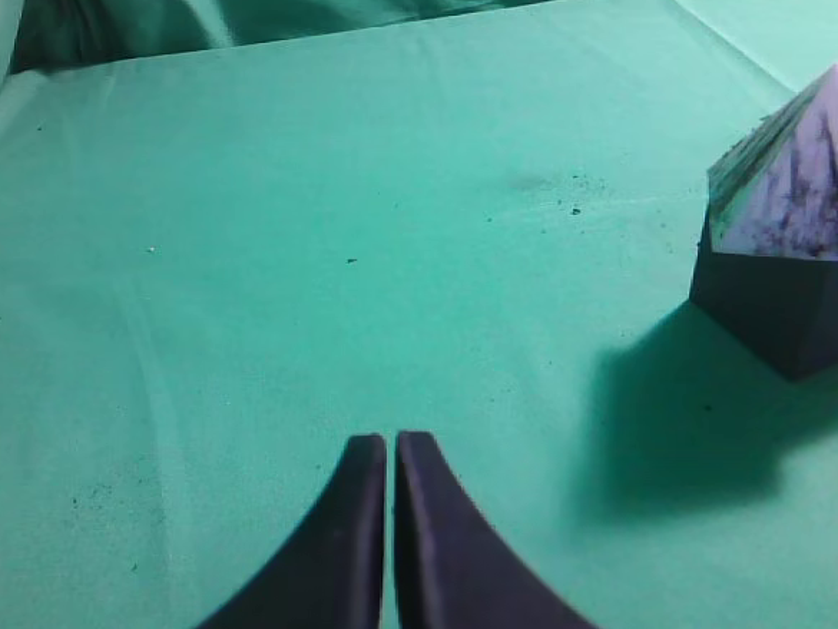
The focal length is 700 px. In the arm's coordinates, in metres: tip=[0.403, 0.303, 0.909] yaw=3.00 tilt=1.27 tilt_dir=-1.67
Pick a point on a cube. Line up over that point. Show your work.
Cube: pixel (774, 308)
Going straight down, the gripper lands: below the picture
Error right in the picture: about 0.142 m
Error up in the picture: about 0.144 m
Picture right, in the arm's axes = (cos(yaw), sin(yaw)) = (cos(3.00), sin(3.00)) = (-0.990, 0.141)
Picture up, in the arm's axes = (-sin(yaw), cos(yaw)) = (-0.141, -0.990)
Move = error right * picture right + error up * picture up = 0.142 * (-0.990, 0.141) + 0.144 * (-0.141, -0.990) = (-0.161, -0.123) m
Target = tip + move = (0.403, 0.303) + (-0.161, -0.123) = (0.242, 0.180) m
Distance to move = sqrt((-0.161)^2 + (-0.123)^2) = 0.203 m
Already lined up (within 0.02 m)? 0.203 >= 0.02, so no
